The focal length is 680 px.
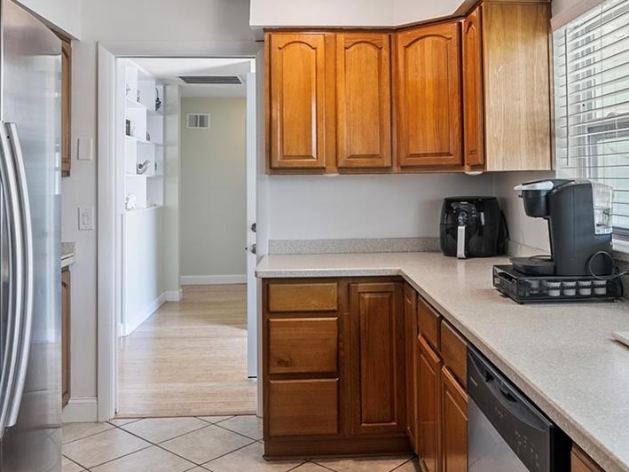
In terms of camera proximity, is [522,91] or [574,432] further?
[522,91]

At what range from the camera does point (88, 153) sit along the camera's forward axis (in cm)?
388

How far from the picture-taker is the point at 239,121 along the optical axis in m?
7.99

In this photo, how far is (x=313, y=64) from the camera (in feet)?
11.5

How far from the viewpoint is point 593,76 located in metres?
2.66

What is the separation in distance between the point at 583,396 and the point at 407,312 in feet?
6.01

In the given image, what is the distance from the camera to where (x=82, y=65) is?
3860 millimetres

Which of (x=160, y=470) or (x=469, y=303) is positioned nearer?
(x=469, y=303)

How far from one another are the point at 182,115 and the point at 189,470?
17.8 feet

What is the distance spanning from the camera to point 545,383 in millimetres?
1416

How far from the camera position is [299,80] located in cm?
351

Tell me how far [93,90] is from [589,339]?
3078 millimetres

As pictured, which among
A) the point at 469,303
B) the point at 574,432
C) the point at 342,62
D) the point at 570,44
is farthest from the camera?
the point at 342,62

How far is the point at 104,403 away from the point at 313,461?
4.36 ft

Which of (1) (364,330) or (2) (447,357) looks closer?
(2) (447,357)

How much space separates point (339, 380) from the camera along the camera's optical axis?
3.29 metres

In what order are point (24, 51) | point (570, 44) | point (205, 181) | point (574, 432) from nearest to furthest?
point (574, 432) < point (24, 51) < point (570, 44) < point (205, 181)

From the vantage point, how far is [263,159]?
12.4 feet

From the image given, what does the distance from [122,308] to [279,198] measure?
2323 millimetres

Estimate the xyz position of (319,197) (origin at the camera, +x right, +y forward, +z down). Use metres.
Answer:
(0.04, 3.92, -0.24)

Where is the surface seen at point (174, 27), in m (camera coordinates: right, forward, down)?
(-0.81, 3.87, -1.22)

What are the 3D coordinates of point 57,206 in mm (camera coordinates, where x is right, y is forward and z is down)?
(-770, 2081, -98)

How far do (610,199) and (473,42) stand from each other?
100 cm
